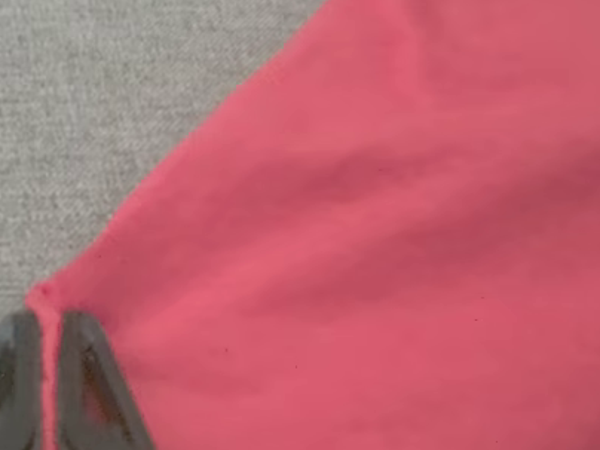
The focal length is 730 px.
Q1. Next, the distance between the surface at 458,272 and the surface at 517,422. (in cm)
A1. 2.3 centimeters

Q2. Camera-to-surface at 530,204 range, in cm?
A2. 12.8 centimeters

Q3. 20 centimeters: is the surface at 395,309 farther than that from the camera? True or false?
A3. false

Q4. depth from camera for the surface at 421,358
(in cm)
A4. 11.0 centimeters

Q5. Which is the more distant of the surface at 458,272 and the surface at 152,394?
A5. the surface at 458,272

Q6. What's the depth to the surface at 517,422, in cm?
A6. 10.8 centimeters

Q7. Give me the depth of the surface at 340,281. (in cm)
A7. 11.4 centimeters

